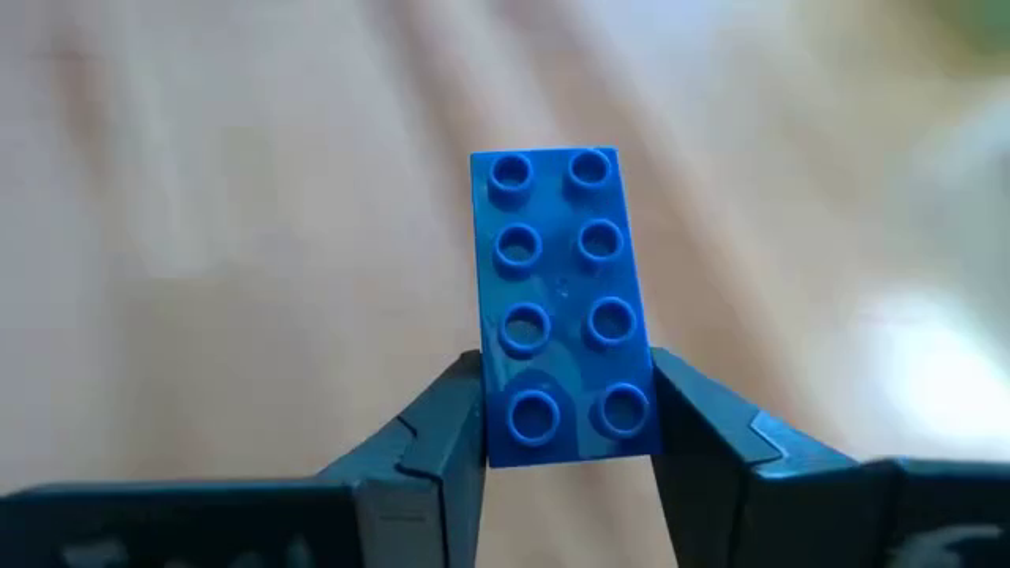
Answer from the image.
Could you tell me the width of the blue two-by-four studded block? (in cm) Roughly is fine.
3 cm.
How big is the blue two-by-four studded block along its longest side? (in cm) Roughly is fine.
6 cm.
